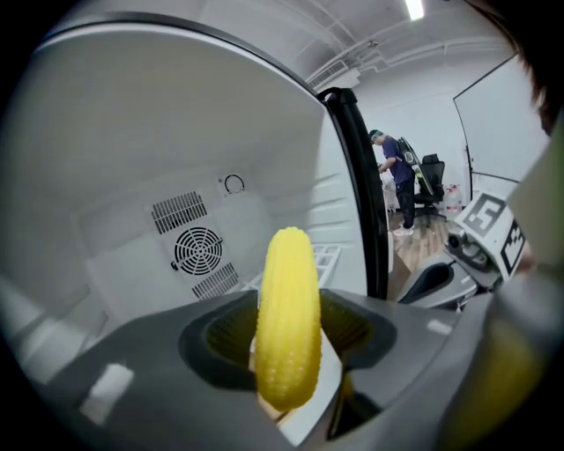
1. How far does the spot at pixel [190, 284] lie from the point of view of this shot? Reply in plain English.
From the lens, the spot at pixel [190, 284] is about 18.8 cm away.
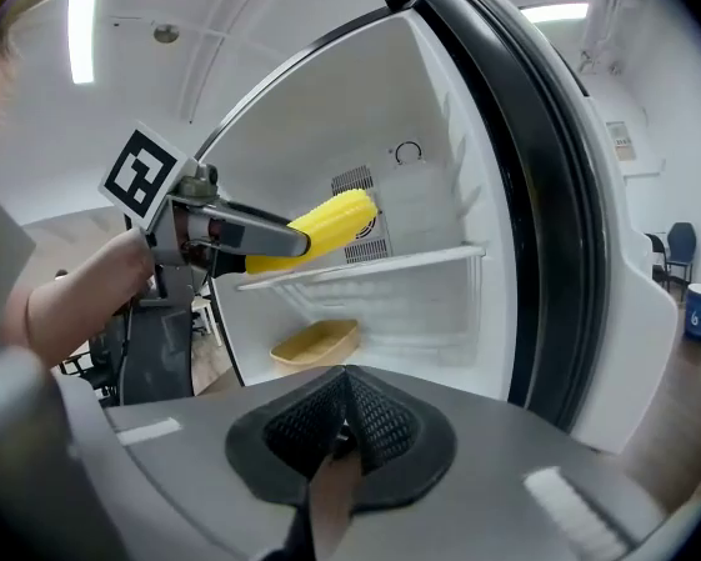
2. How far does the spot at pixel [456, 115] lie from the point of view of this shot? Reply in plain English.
From the lens, the spot at pixel [456, 115] is about 10.6 cm away.
